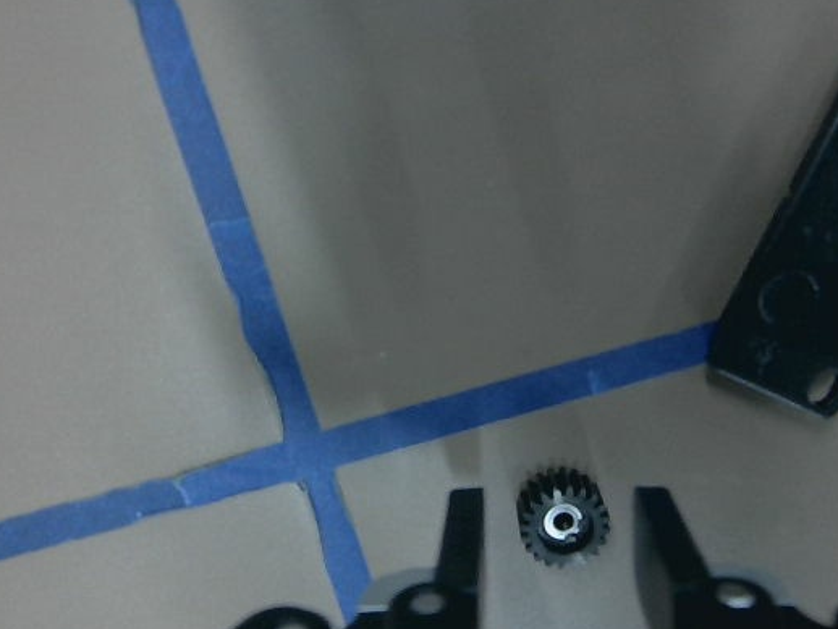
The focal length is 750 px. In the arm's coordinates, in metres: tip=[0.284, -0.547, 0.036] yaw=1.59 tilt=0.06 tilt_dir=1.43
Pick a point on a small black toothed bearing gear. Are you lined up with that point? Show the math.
Small black toothed bearing gear: pixel (563, 513)
Going straight down, the gripper lands at: (544, 478)
Error right in the image ≈ 0.005 m
Error up in the image ≈ -0.009 m
Image right, in the arm's axes = (cos(yaw), sin(yaw)) = (cos(1.59), sin(1.59)) = (-0.019, 1.000)
Image up, in the arm's axes = (-sin(yaw), cos(yaw)) = (-1.000, -0.019)
Move = error right × image right + error up × image up = 0.005 × (-0.019, 1.000) + (-0.009) × (-1.000, -0.019) = (0.009, 0.005) m
Goal = tip + move = (0.284, -0.547) + (0.009, 0.005) = (0.293, -0.542) m
Distance to move = √(0.009² + 0.005²) = 0.010 m
Lined up (within 0.02 m)? 0.010 < 0.02, so yes
